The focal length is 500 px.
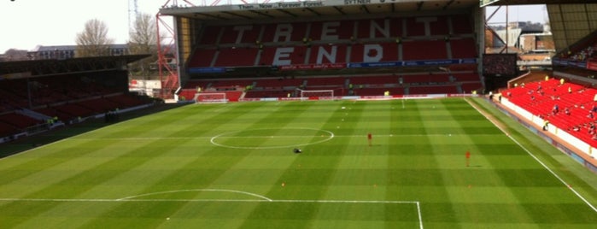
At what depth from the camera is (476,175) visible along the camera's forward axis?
2384 cm

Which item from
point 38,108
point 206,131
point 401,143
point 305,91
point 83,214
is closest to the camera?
point 83,214

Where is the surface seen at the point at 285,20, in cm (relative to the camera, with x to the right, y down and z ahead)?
(-196, -1445, 7675)

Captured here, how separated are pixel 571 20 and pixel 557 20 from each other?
1.51 m

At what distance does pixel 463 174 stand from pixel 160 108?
42.3 m

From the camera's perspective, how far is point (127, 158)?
3052cm

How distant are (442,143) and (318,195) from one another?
13.0m

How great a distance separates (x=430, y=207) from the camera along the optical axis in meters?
19.6

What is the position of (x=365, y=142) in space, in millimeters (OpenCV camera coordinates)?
(4329, 1804, 32562)

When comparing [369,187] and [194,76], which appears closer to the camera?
[369,187]

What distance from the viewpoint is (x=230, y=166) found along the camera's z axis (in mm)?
27328

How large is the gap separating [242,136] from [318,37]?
40.3 metres

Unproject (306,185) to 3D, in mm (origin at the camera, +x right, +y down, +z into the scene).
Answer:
(353, 3271, 22984)

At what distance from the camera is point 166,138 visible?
36.6 meters

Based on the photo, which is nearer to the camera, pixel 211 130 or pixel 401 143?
pixel 401 143

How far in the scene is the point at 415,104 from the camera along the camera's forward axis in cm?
5162

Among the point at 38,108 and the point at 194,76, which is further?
the point at 194,76

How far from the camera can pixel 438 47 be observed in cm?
6838

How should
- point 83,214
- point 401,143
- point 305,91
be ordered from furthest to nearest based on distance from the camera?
point 305,91
point 401,143
point 83,214

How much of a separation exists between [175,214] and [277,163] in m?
8.58

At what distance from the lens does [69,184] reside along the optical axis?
25016 mm

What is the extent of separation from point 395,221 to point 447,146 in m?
13.6

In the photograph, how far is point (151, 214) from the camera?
19875 mm
